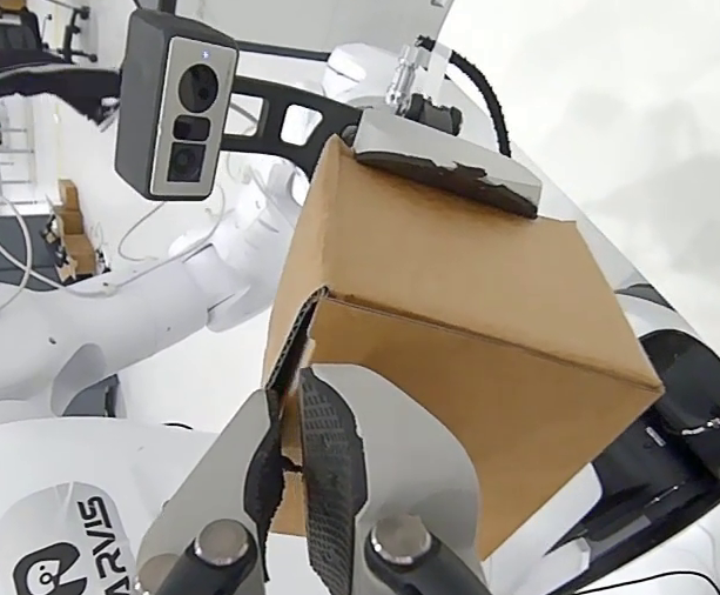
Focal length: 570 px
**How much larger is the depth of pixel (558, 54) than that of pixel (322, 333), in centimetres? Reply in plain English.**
49.4 centimetres farther.

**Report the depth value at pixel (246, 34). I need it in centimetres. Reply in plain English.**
It's 99.4 centimetres away.

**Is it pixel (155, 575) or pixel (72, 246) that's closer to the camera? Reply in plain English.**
It's pixel (155, 575).

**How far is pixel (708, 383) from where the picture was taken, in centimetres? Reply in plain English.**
The depth is 92.4 centimetres.

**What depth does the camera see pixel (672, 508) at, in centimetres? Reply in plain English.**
It's about 98.0 centimetres away.

